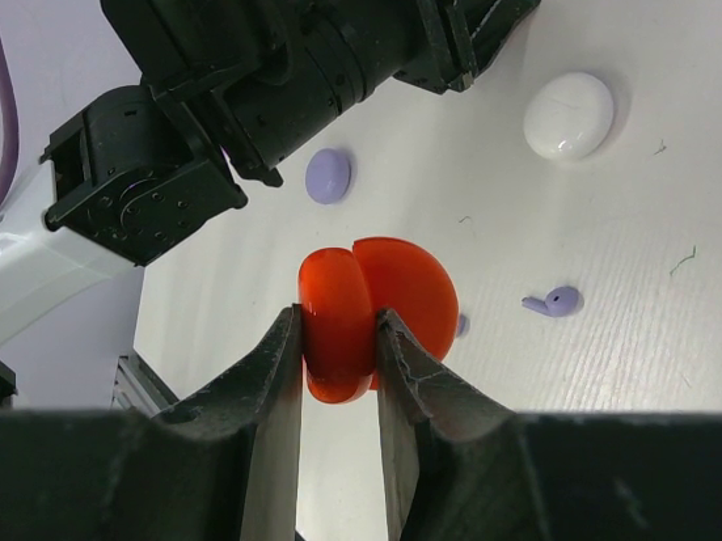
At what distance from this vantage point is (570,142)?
28.0 cm

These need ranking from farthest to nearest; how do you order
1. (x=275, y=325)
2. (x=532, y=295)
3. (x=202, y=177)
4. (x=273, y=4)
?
(x=532, y=295), (x=202, y=177), (x=273, y=4), (x=275, y=325)

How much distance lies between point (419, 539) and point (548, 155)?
26.2 centimetres

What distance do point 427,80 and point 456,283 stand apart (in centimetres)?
13.5

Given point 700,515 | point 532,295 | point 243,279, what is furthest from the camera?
point 243,279

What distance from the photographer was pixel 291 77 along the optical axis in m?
0.232

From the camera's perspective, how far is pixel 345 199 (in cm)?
44.9

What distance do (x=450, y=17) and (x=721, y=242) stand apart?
168 mm

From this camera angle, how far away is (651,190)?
0.264m

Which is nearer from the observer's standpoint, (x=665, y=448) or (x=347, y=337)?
(x=665, y=448)

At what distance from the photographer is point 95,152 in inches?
9.30

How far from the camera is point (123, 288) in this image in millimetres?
848

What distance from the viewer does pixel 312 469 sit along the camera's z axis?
1.491 feet

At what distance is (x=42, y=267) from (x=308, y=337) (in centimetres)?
18.5

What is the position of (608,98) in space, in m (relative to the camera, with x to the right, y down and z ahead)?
(0.131, -0.091, 0.271)

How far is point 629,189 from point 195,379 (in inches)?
21.50

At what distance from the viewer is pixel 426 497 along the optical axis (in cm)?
6.4

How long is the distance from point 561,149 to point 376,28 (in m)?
0.122

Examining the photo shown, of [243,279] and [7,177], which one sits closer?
[7,177]

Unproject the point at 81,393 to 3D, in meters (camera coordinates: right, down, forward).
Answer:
(-0.478, 0.210, 0.861)

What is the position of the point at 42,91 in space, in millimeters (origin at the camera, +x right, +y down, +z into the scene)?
(-457, -258, 710)

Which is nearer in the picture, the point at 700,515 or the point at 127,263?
the point at 700,515

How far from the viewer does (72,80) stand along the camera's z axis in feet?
2.394
